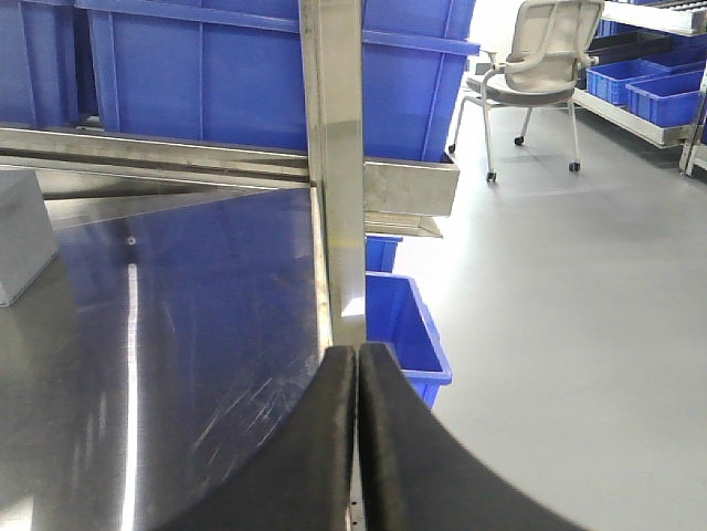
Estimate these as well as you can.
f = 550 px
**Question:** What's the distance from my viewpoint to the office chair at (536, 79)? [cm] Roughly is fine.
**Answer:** 272 cm

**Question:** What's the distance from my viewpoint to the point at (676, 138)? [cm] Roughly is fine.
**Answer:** 287 cm

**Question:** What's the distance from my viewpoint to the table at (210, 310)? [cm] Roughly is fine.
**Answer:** 42 cm

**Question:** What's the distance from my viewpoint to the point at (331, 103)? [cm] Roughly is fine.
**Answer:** 60 cm

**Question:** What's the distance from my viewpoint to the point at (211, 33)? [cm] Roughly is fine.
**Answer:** 65 cm

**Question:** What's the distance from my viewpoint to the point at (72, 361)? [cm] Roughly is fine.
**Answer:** 36 cm

